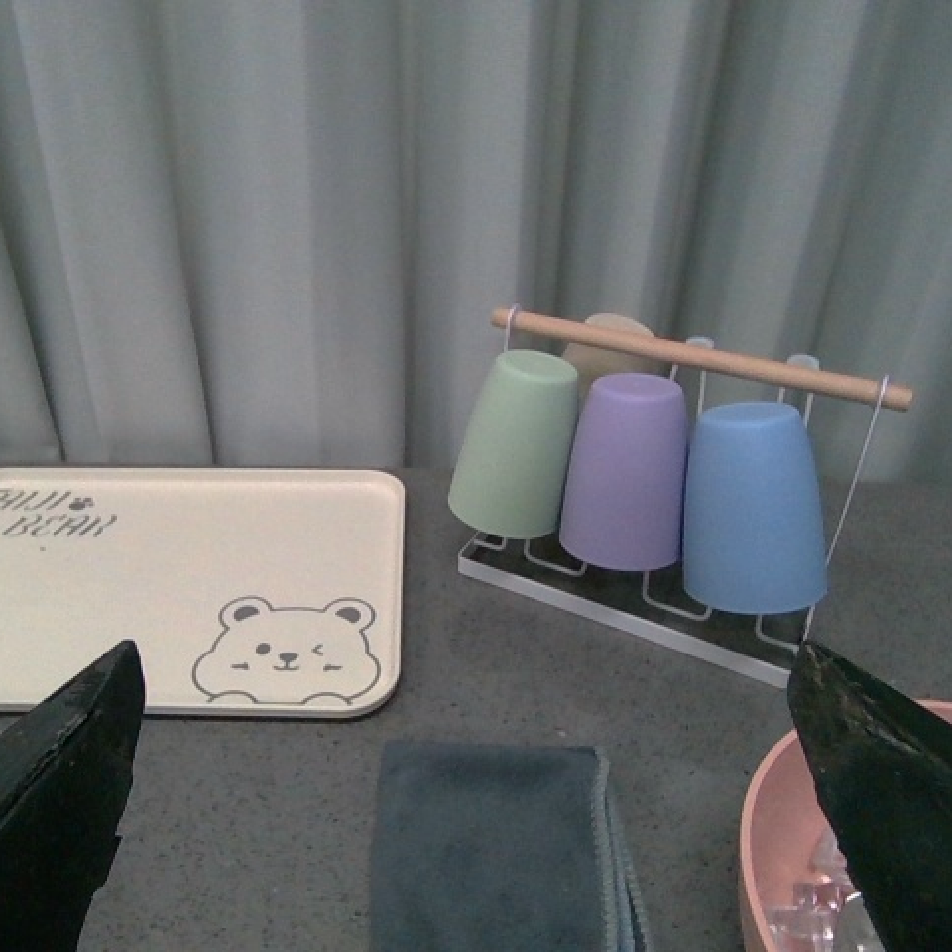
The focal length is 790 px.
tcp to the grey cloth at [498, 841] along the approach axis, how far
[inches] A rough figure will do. About 6 in
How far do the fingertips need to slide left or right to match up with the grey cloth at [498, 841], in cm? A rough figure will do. Right 4 cm
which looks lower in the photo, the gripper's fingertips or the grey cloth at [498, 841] The grey cloth at [498, 841]
